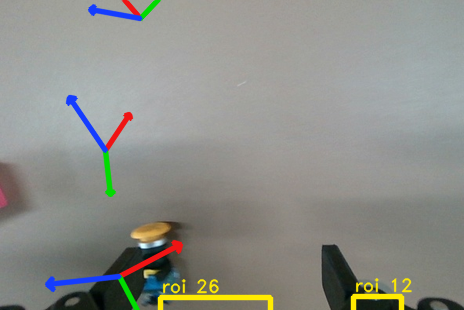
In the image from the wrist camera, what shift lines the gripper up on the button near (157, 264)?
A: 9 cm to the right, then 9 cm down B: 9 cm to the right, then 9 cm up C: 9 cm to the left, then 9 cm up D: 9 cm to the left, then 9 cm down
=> D
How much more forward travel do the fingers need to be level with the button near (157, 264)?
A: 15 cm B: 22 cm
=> A
